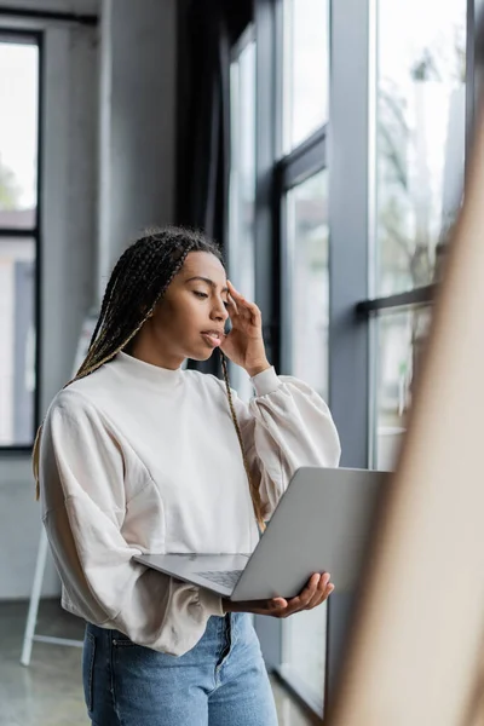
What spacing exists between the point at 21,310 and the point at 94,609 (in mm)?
4162

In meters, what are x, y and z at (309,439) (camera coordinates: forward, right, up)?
(1.43, 0.11, -0.12)

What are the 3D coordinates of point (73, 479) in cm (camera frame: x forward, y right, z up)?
(117, -22, -15)

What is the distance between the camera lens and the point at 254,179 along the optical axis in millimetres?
3703

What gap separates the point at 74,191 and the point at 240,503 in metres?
3.98

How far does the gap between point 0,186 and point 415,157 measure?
10.7 feet

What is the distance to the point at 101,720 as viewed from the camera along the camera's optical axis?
1.26 m

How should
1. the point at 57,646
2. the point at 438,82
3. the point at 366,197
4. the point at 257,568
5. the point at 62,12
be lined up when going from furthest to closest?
1. the point at 62,12
2. the point at 57,646
3. the point at 366,197
4. the point at 438,82
5. the point at 257,568

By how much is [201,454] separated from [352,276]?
61.2 inches

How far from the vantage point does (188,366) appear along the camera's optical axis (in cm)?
386

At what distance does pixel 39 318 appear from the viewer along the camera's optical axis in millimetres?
5043

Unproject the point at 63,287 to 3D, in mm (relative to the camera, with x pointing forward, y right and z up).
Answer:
(5043, -995, 422)

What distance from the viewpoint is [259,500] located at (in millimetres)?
1440

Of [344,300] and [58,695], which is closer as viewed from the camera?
[344,300]

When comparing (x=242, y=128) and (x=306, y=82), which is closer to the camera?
(x=306, y=82)

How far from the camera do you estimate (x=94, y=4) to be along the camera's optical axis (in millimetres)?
5039

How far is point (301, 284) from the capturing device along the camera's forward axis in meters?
3.49

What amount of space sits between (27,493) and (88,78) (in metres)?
2.33

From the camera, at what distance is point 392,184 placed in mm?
2654

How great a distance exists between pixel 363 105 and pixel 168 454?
177cm

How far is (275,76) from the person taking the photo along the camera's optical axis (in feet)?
12.1

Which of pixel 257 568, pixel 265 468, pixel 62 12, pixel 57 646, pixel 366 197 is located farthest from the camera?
pixel 62 12

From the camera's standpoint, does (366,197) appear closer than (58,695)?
Yes
